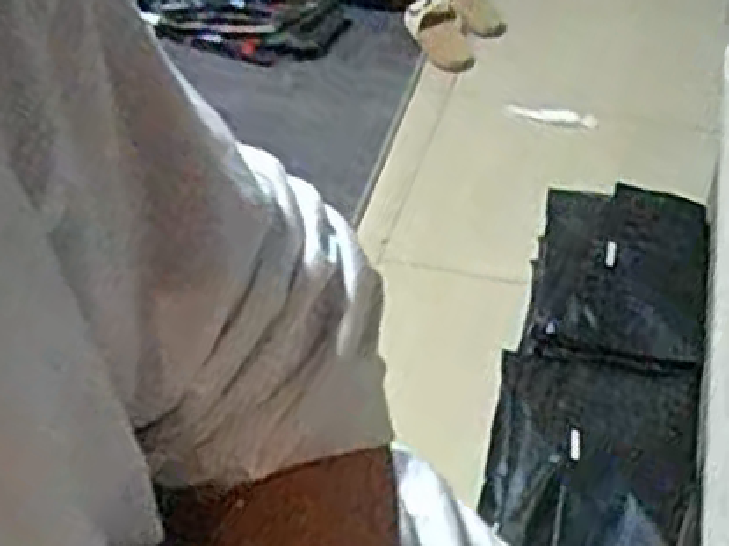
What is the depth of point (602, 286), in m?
1.383
